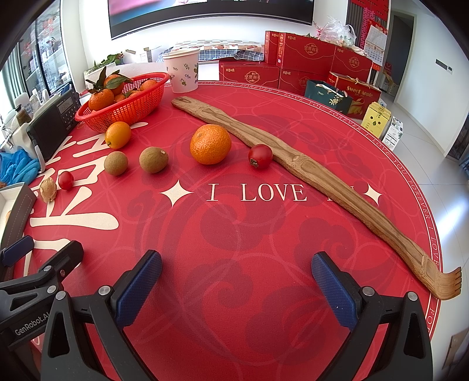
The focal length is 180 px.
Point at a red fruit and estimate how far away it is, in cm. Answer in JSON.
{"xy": [261, 155], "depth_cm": 14.8}
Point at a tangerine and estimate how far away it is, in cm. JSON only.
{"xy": [210, 143], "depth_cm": 14.1}
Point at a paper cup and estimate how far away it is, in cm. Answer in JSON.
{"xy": [181, 62], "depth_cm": 23.2}
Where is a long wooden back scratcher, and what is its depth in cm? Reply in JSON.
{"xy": [249, 137], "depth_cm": 17.7}
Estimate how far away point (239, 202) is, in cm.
14.0
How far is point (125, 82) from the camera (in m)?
0.250
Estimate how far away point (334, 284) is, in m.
0.075
